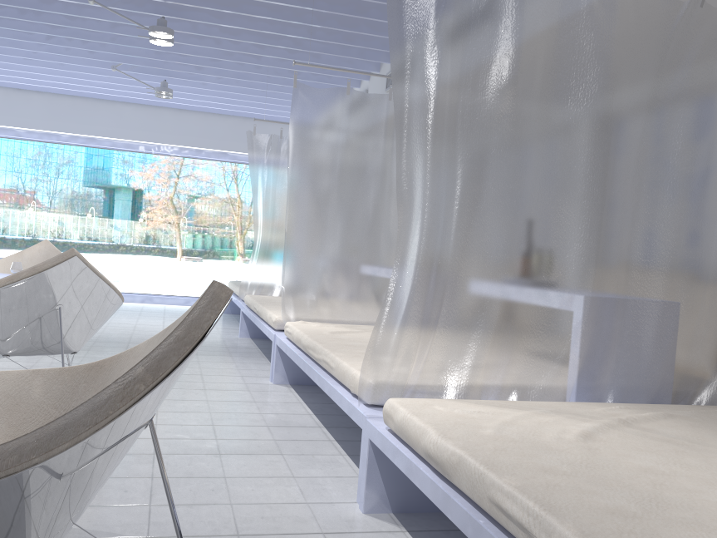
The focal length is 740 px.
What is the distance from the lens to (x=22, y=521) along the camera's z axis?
1.17 meters

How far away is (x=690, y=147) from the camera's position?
8.77 feet

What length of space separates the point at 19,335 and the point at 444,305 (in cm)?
219

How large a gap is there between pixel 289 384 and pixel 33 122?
5990mm

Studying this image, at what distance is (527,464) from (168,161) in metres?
10.0

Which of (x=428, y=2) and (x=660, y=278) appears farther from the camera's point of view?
(x=660, y=278)

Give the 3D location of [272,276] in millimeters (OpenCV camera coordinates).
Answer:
(-785, 69, 6778)

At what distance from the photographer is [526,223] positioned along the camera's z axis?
8.32 ft

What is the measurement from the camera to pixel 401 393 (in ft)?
7.91

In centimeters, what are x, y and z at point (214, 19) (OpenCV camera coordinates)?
(-107, -185, 550)

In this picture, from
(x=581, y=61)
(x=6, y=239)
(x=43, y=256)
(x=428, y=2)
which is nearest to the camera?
(x=428, y=2)

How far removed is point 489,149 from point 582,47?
500 millimetres

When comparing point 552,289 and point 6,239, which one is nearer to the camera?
point 552,289

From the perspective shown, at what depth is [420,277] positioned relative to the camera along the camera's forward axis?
2.42m

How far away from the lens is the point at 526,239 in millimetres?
2543

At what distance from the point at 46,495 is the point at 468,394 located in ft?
5.08

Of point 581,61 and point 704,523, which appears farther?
point 581,61

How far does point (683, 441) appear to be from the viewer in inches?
77.5

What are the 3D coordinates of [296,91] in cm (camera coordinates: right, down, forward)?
(-38, -109, 454)

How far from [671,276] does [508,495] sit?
5.13 feet

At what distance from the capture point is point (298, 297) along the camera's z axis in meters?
4.58

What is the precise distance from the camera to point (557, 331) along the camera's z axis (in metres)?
2.59

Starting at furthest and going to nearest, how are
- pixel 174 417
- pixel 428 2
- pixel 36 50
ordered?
pixel 36 50, pixel 174 417, pixel 428 2
